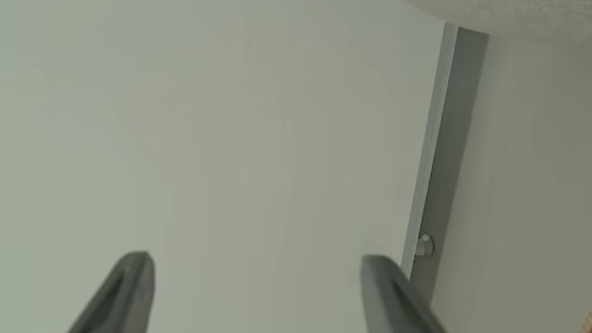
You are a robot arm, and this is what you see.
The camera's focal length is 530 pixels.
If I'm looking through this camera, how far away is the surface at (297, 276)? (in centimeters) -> 76.5 centimeters
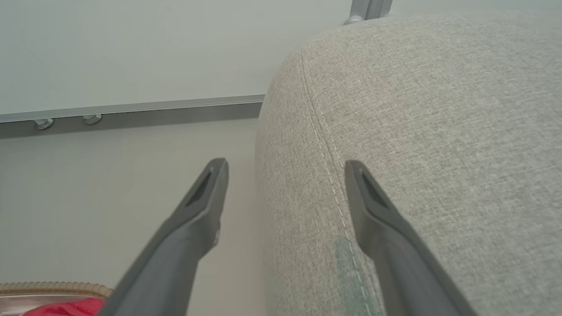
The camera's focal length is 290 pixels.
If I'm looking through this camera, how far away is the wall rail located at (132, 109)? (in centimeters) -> 59.2 centimeters
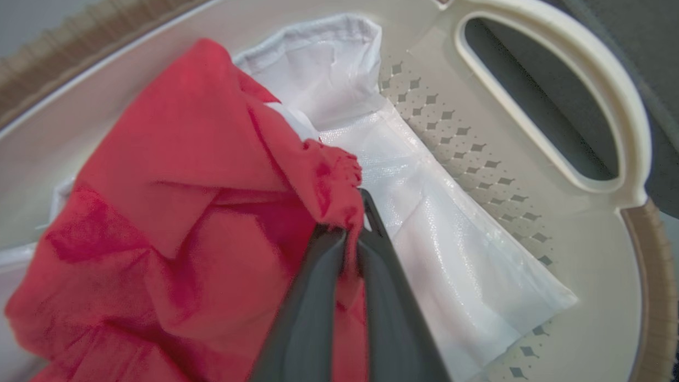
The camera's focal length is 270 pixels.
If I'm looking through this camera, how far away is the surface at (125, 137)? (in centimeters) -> 9.2 centimeters
